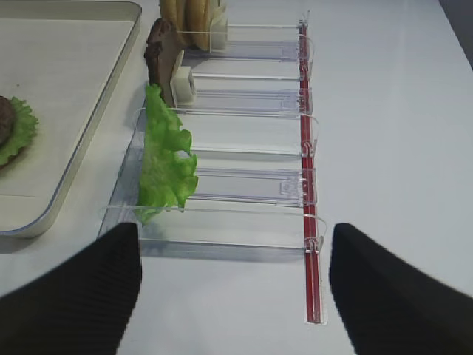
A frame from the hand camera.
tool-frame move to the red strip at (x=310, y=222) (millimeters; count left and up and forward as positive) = -65, -90, 180
